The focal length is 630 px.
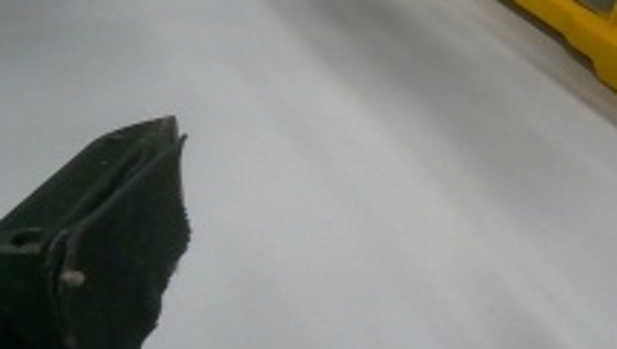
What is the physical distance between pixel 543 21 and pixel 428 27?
0.074 metres

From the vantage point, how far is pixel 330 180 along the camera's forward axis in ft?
0.858

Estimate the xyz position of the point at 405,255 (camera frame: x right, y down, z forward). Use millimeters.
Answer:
(36, 30, 234)

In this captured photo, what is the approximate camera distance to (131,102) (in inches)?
11.60

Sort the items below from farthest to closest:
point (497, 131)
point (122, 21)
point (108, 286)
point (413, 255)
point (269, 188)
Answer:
1. point (122, 21)
2. point (497, 131)
3. point (269, 188)
4. point (413, 255)
5. point (108, 286)

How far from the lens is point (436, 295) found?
22.2 cm

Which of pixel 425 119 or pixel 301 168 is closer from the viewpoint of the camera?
pixel 301 168

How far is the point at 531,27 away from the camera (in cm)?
35.7

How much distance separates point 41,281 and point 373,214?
18.7 cm

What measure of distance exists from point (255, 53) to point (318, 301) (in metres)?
0.156

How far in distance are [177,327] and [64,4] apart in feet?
0.739

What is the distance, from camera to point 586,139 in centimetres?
28.4

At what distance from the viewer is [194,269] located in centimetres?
22.8

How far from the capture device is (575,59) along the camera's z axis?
1.093 feet

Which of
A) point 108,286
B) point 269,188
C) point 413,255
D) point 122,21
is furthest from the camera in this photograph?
point 122,21

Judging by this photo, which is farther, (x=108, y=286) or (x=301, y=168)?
(x=301, y=168)

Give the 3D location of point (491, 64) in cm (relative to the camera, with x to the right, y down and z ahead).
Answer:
(9.9, -5.9, 32.6)

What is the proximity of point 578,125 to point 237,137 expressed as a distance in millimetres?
162

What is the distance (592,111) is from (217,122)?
0.183m

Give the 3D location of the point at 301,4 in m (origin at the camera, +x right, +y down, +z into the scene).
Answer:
(-0.004, -0.101, 0.366)

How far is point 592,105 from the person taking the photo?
0.303 m

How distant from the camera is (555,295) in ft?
0.727

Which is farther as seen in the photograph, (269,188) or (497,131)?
(497,131)
